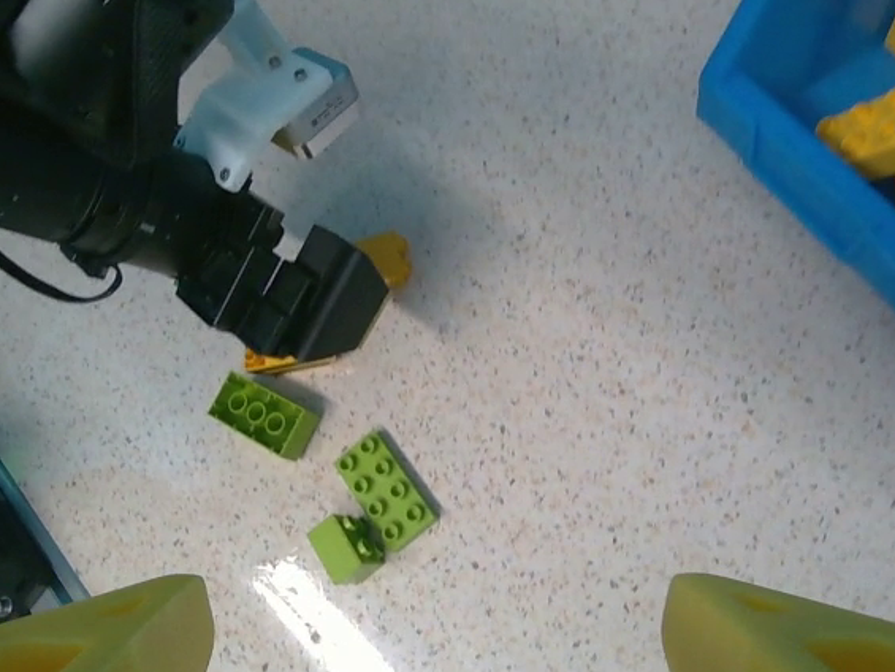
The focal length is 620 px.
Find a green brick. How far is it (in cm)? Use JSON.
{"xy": [278, 423], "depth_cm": 37.8}
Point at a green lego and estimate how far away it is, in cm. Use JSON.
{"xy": [346, 549], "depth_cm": 32.2}
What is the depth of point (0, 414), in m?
0.484
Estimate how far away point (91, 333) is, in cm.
47.5
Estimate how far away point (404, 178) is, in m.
0.416
